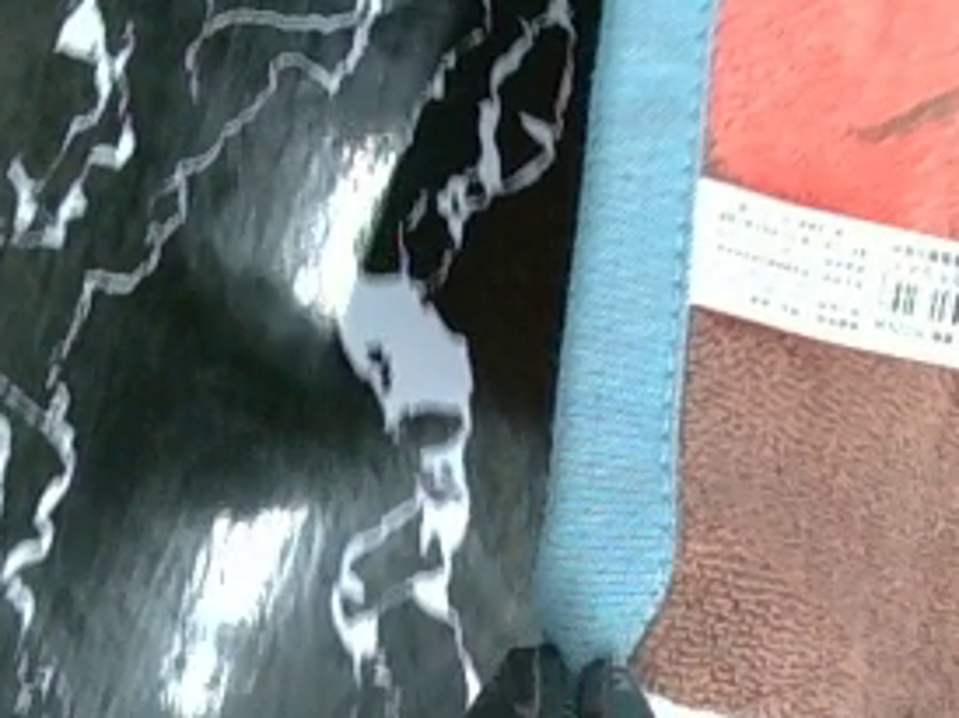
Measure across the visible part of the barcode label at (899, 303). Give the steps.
True span: about 1.7 cm
Opposite edges: (888, 353), (916, 237)
Span in pixels = sqrt((916 - 888)^2 + (353 - 237)^2) = 119 px
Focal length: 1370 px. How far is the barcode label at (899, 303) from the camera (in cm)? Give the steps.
Distance from the camera = focal length * true span / span in pixels = 1370 * 1.7 / 119 = 19.6 cm
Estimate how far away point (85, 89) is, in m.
0.164
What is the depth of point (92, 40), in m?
0.163
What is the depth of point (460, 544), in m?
0.202
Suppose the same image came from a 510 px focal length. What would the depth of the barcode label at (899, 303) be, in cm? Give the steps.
Distance from the camera = focal length * true span / span in pixels = 510 * 1.7 / 119 = 7.3 cm
